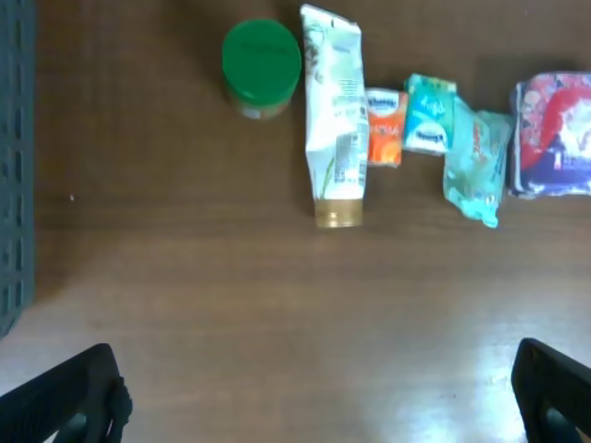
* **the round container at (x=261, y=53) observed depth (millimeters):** 329
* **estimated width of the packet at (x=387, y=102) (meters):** 0.034
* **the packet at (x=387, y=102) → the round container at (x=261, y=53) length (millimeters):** 142
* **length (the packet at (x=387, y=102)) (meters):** 0.077
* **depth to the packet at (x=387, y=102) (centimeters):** 40.7
